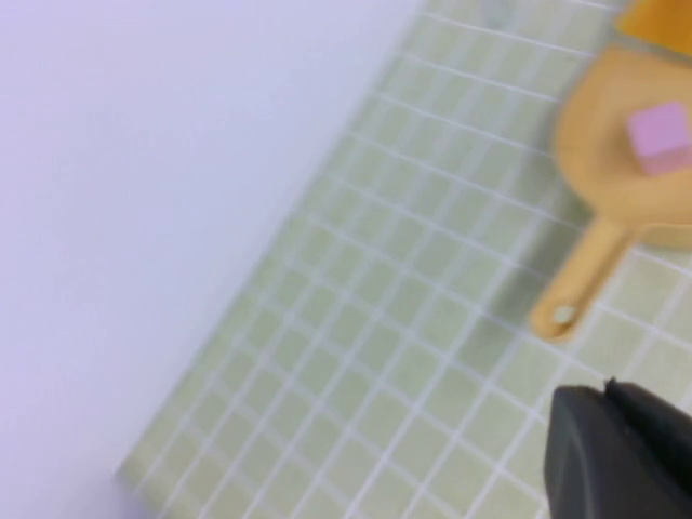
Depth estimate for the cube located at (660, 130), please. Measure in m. About 0.472 m.
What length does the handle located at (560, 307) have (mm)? Around 103 mm long.
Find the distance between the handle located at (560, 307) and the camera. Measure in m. Depth: 0.489 m.
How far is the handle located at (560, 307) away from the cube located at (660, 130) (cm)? 14.5 cm or so.
